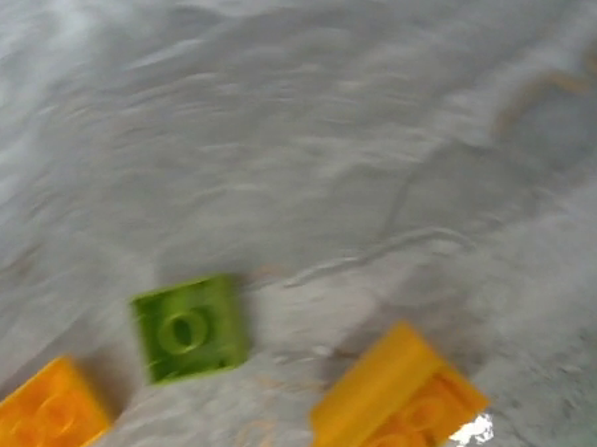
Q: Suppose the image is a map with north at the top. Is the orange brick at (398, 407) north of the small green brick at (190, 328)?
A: no
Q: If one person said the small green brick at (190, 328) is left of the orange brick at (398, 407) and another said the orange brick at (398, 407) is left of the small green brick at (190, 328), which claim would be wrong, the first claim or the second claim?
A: the second claim
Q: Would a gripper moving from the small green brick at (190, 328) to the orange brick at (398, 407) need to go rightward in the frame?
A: yes
